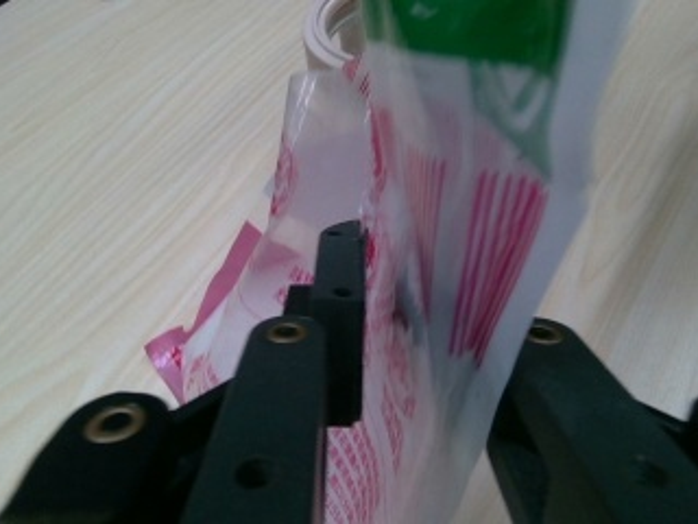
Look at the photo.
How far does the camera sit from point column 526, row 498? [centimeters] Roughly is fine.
7

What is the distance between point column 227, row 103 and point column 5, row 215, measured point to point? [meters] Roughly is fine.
0.15

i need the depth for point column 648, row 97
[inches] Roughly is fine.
11

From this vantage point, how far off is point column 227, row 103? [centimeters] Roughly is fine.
32

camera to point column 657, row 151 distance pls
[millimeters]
255

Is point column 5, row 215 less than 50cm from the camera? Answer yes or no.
yes

